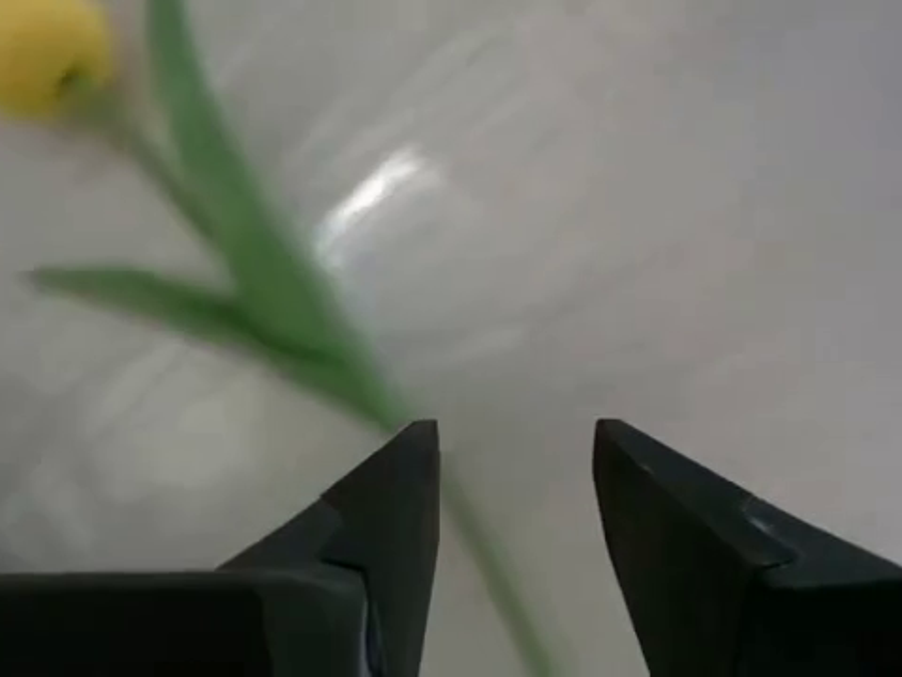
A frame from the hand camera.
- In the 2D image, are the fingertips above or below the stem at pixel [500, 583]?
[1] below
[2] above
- [2]
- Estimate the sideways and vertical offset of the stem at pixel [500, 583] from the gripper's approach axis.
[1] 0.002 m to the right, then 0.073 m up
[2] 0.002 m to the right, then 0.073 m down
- [2]
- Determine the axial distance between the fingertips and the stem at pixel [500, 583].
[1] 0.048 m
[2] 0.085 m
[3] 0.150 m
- [1]
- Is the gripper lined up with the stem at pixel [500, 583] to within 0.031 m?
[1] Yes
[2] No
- [2]
